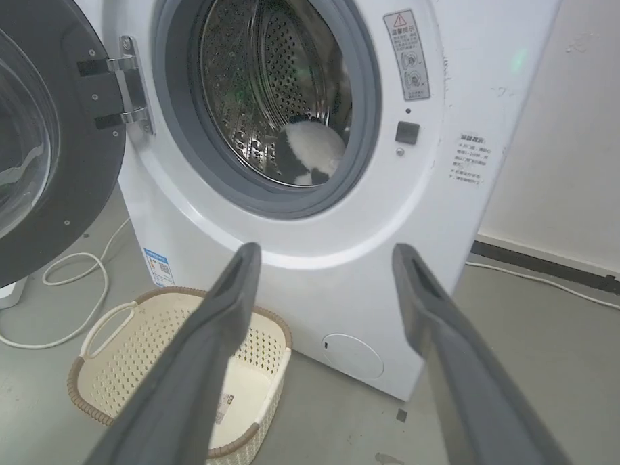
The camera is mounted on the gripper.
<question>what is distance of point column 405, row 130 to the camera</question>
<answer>Approximately 34.8 cm.</answer>
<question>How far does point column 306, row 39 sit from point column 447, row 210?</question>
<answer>The distance is about 55.5 cm.</answer>
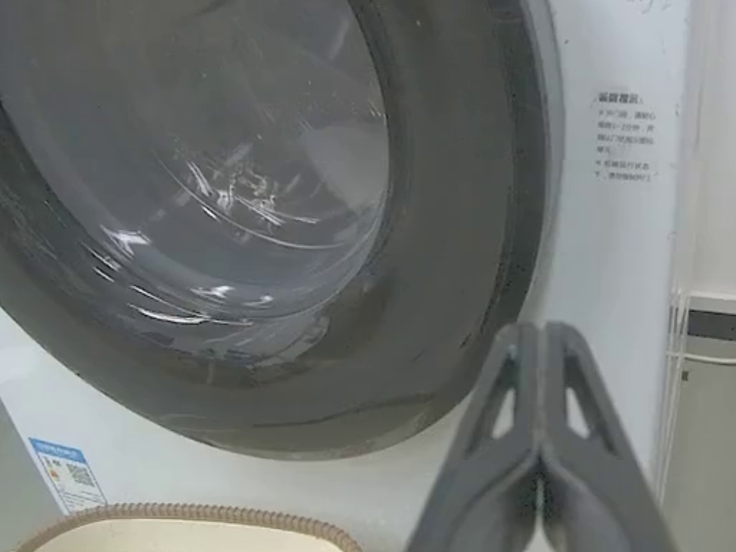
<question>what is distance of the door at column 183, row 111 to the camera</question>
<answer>Approximately 54.0 cm.</answer>
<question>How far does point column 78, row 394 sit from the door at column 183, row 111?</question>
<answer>The distance is about 28.7 cm.</answer>
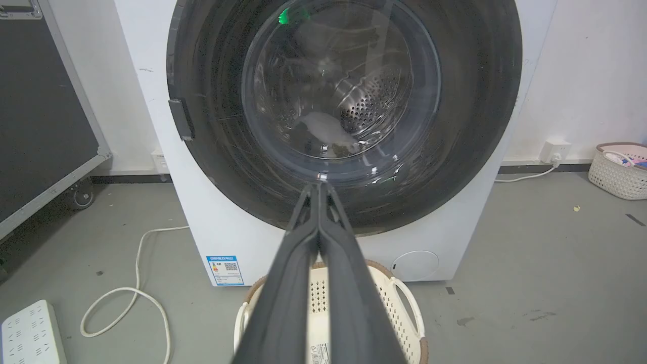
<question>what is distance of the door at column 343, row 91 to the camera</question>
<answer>Approximately 42.2 cm.</answer>
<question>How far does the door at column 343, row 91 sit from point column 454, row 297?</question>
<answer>The distance is about 57.0 cm.</answer>
